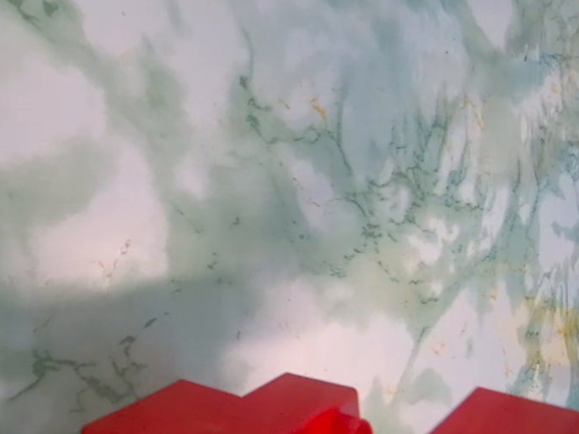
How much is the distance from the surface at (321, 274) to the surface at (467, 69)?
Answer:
Estimated: 14.2cm.
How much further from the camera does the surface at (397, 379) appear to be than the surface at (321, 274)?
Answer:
by 4.2cm
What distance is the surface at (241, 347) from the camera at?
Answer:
The camera is 15.8cm from the surface at (241, 347).
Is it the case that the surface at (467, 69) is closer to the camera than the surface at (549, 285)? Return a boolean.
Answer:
True
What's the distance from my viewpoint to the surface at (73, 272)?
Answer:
11.3cm from the camera.
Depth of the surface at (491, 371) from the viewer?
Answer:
About 31.4cm from the camera.
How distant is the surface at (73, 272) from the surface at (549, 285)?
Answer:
About 34.2cm.
